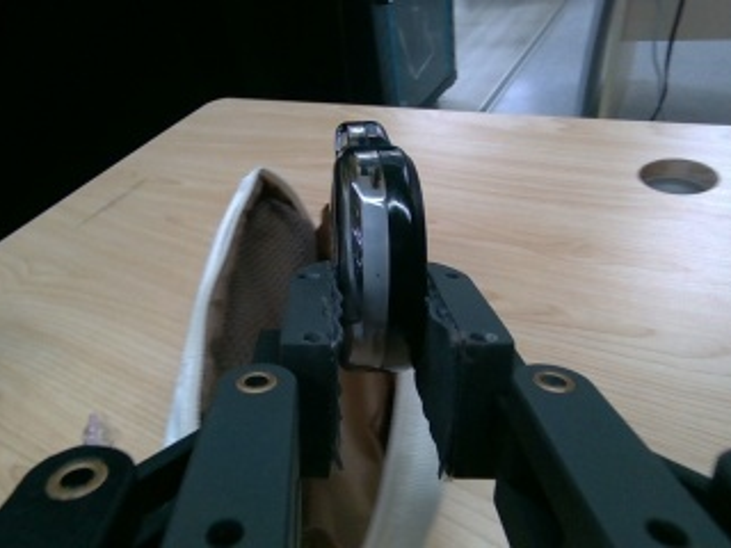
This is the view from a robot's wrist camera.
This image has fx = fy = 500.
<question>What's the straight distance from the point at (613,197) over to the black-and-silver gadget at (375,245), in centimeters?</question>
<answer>33.7 centimeters</answer>
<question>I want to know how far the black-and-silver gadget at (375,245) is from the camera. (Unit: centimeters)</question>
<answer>9.1 centimeters</answer>
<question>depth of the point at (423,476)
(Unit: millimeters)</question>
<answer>136 millimeters</answer>
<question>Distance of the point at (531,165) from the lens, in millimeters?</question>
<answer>420 millimeters</answer>
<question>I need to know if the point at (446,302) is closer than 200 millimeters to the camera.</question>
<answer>yes</answer>
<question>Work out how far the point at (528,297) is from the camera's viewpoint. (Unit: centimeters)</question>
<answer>31.0 centimeters</answer>
